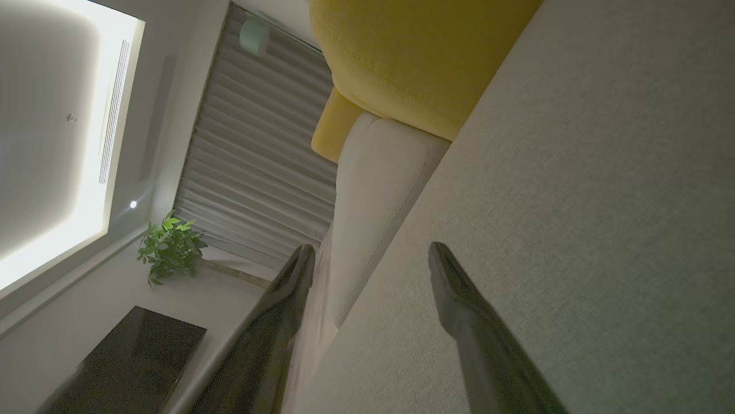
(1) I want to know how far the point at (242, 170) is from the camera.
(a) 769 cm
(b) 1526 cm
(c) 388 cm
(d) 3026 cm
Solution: c
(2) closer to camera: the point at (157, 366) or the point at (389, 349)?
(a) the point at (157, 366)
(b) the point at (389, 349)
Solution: b
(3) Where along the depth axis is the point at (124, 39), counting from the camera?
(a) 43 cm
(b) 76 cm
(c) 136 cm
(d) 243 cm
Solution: d
